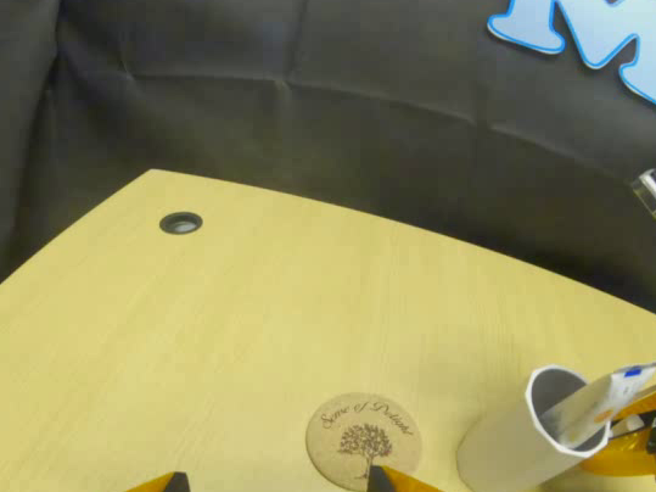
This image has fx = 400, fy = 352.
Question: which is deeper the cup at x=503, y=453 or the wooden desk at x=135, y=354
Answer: Between the cup at x=503, y=453 and the wooden desk at x=135, y=354, the more distant from the lens is the wooden desk.

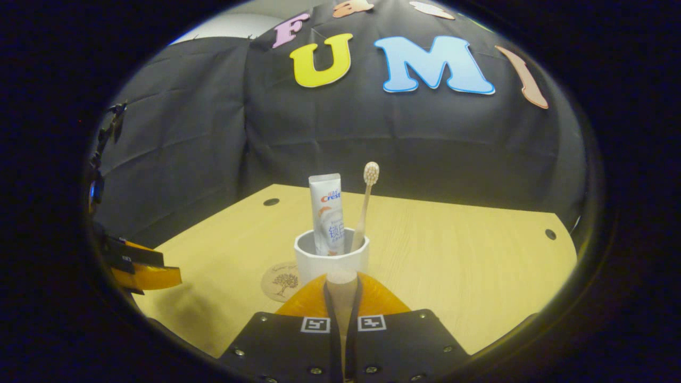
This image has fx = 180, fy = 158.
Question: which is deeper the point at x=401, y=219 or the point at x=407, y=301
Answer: Between the point at x=401, y=219 and the point at x=407, y=301, the more distant from the lens is the point at x=401, y=219.

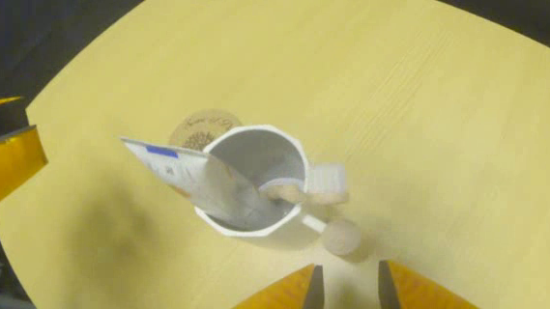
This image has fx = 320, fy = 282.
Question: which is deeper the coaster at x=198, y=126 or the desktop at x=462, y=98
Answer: Between the coaster at x=198, y=126 and the desktop at x=462, y=98, the more distant from the lens is the coaster.

